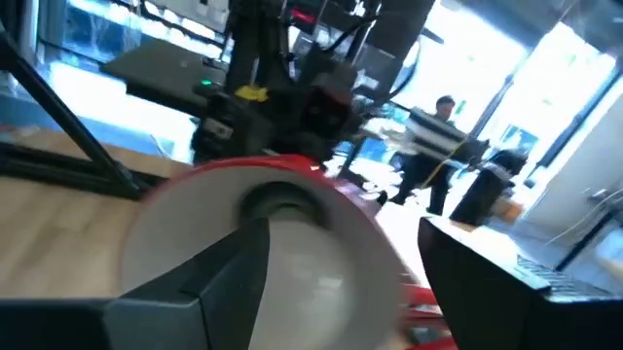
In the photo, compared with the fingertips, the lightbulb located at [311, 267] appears lower.
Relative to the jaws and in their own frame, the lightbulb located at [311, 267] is 13 millimetres left, 30 millimetres down and 19 millimetres forward.
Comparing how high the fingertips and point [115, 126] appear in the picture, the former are lower.
